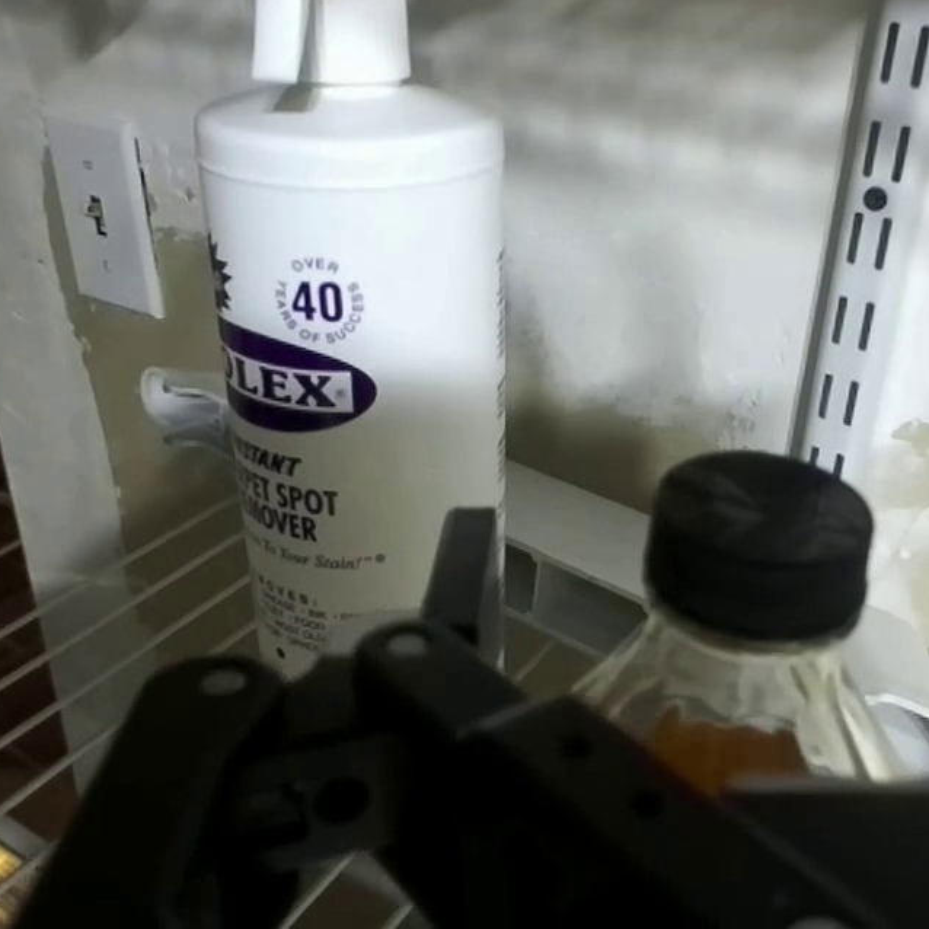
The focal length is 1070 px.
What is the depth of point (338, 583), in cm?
30.3
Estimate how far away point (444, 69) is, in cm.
46.0
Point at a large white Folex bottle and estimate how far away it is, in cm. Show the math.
Position in the image: (351, 162)
Endpoints: (215, 287), (502, 254)
Size in the image = sqrt((502 - 215)^2 + (287 - 254)^2) = 289 px
Physical size ≈ 7.5 cm
Distance from the camera = focal length * physical size / size in the image = 1070 * 7.5 / 289 = 27.8 cm
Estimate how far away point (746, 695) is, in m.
0.14
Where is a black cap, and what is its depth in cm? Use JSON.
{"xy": [746, 596], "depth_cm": 14.4}
